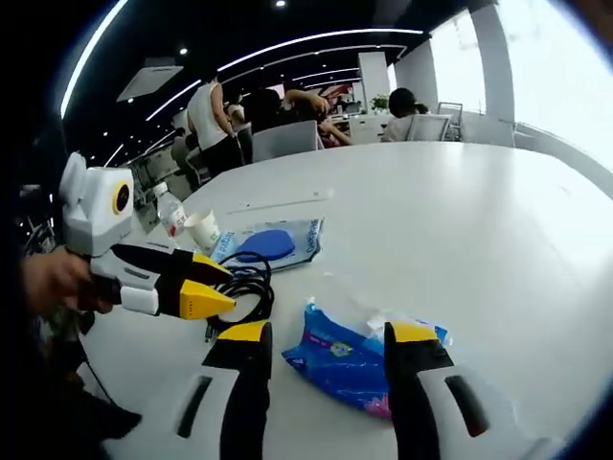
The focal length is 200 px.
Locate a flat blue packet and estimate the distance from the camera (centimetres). [268, 244], 35.9 centimetres
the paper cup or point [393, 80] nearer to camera The paper cup.
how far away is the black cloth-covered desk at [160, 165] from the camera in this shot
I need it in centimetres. I can't find the black cloth-covered desk in this picture.
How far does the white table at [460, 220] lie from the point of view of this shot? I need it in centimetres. 33.2 centimetres.
